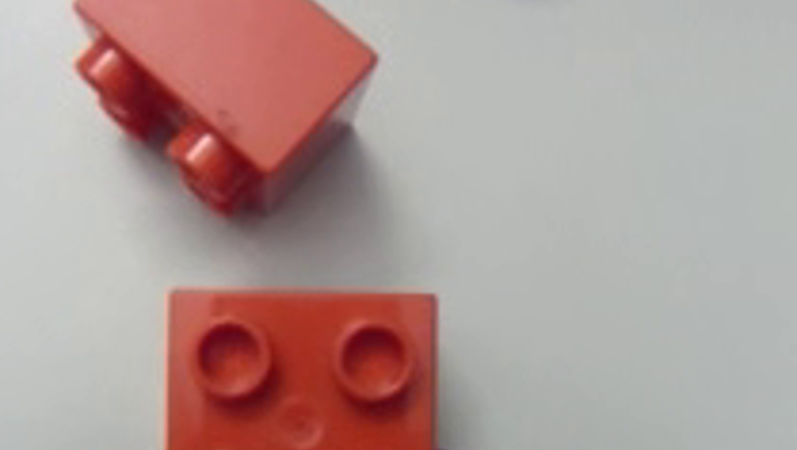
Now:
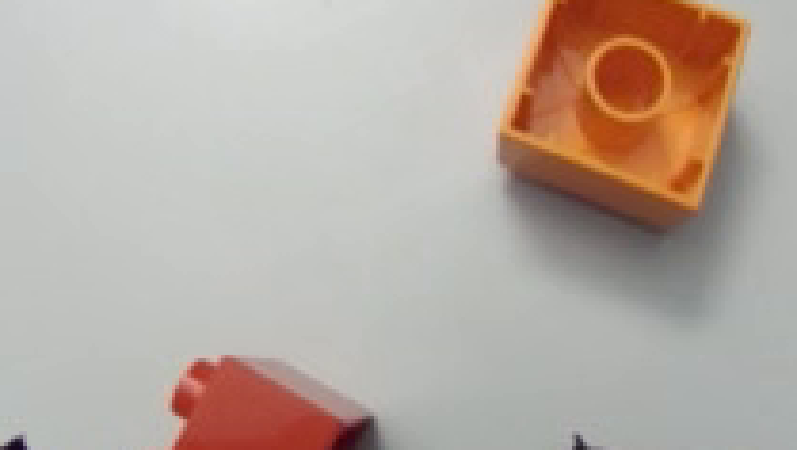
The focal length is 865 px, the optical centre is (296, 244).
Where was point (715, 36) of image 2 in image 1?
out of view
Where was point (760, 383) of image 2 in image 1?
[623, 47]
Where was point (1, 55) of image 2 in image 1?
out of view
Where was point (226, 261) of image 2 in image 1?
out of view
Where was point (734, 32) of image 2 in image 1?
out of view
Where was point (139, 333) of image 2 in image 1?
out of view
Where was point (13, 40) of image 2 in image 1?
out of view
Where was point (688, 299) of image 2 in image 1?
out of view
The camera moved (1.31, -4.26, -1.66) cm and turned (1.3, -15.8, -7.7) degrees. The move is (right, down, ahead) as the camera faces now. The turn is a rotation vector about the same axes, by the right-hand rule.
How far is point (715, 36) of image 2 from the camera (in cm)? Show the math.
Match in image 1: out of view, so can't triangulate
Depth by eye ≈ 12.0 cm
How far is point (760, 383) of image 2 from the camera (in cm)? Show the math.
Match in image 1: (623, 47)
Lens distortion: too large to triangulate
Depth by eye ≈ 12.8 cm
